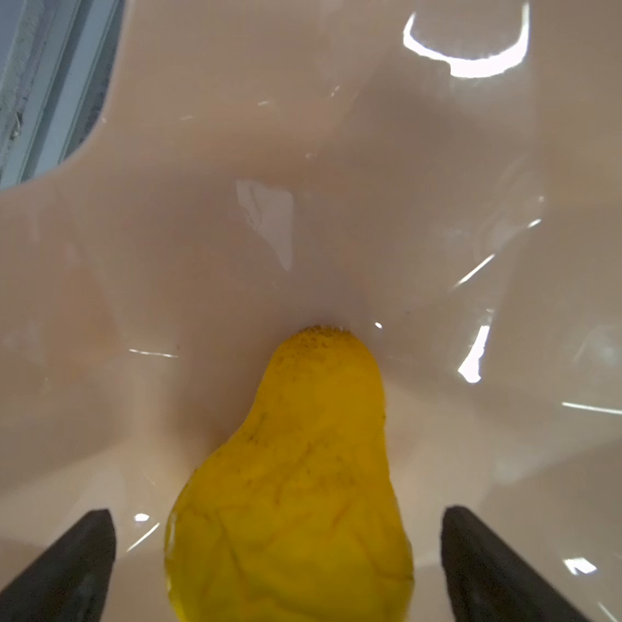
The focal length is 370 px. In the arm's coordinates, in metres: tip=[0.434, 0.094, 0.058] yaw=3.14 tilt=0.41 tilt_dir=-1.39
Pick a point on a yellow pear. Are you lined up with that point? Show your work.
Yellow pear: pixel (286, 543)
Going straight down, the gripper lands at: (266, 531)
Error right in the picture ≈ 0.005 m
Error up in the picture ≈ 0.010 m (measured parallel to the ground, though from here the point appears below the landing spot)
Picture right, in the arm's axes = (cos(yaw), sin(yaw)) = (cos(3.14), sin(3.14)) = (-1.000, 0.002)
Picture up, in the arm's axes = (-sin(yaw), cos(yaw)) = (-0.002, -1.000)
Move = error right * picture right + error up * picture up = 0.005 * (-1.000, 0.002) + 0.010 * (-0.002, -1.000) = (-0.005, -0.010) m
New position = tip + move = (0.434, 0.094) + (-0.005, -0.010) = (0.429, 0.084) m
Distance to move = sqrt((-0.005)^2 + (-0.010)^2) = 0.011 m
Lined up (within 0.02 m)? 0.011 < 0.02, so yes
